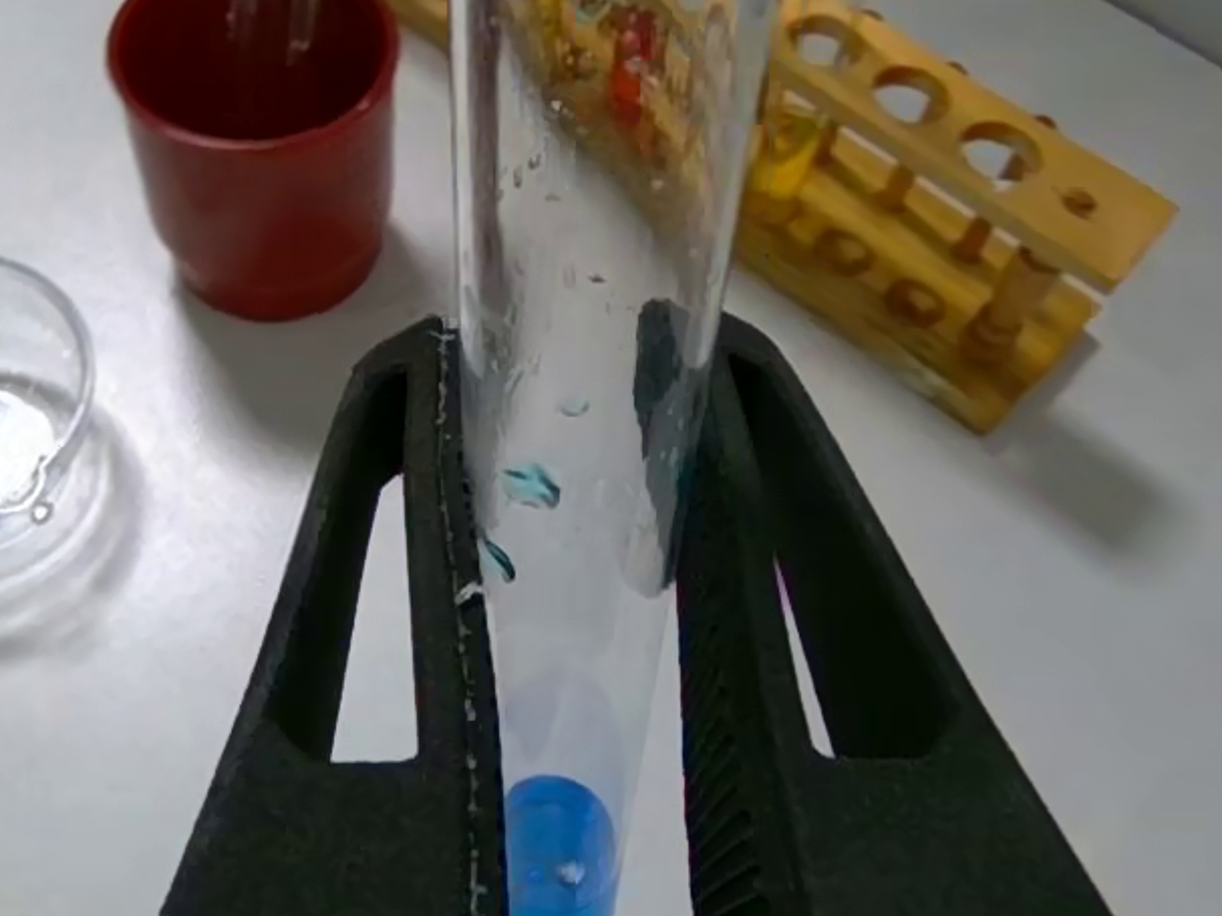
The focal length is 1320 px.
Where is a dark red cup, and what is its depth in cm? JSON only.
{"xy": [290, 250], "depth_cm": 38.6}
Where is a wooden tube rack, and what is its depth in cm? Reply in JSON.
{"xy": [925, 274], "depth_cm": 42.7}
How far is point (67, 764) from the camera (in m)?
0.34
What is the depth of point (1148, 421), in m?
0.42
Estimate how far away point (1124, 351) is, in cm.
43.2
